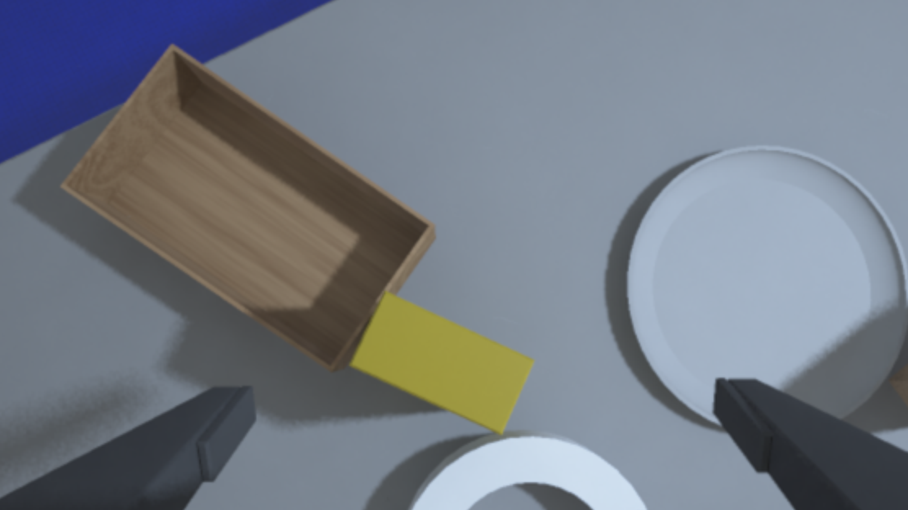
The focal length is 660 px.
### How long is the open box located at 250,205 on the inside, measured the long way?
13 cm.

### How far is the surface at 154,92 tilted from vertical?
0°.

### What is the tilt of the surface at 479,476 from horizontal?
0°.

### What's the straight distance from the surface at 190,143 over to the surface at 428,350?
18 cm.

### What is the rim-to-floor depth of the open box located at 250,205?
4 cm.

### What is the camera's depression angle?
82°.

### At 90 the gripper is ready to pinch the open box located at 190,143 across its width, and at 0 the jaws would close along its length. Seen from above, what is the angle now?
35°.

